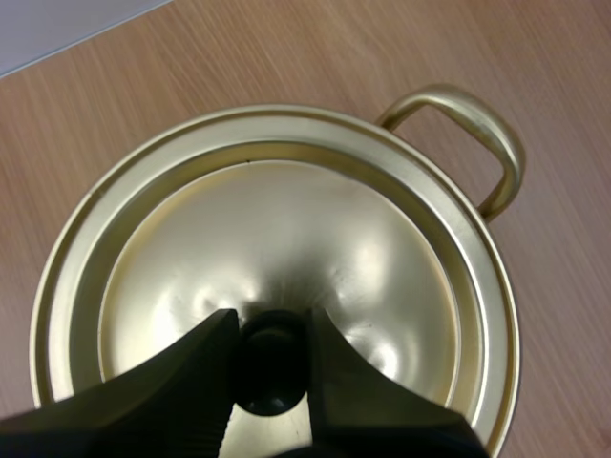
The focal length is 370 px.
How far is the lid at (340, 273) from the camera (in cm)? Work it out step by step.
True size ≈ 16.8 cm
Opposite edges: (57, 242), (511, 292)
Size in the image = √((511 - 57)² + (292 - 242)²) = 457 px
Depth = focal length · true size / size in the image = 370 · 16.8 / 457 = 13.6 cm
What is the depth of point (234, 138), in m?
0.14
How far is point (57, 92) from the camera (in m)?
0.22
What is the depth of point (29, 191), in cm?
21.7
